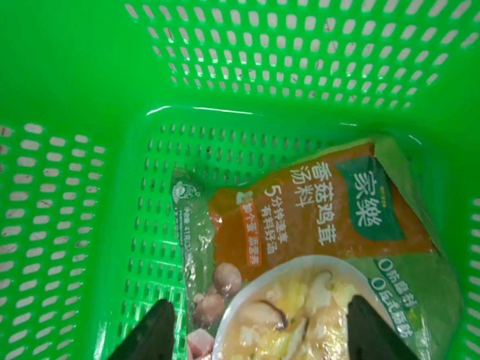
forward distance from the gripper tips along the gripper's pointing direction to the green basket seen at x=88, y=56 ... 0.06 m
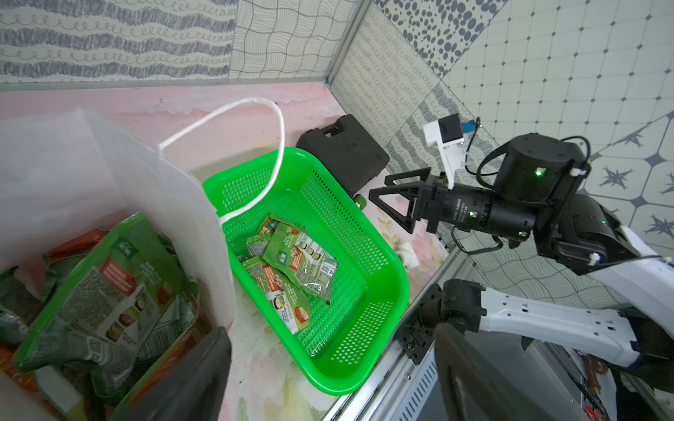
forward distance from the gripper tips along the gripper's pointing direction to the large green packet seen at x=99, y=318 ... 0.10 m
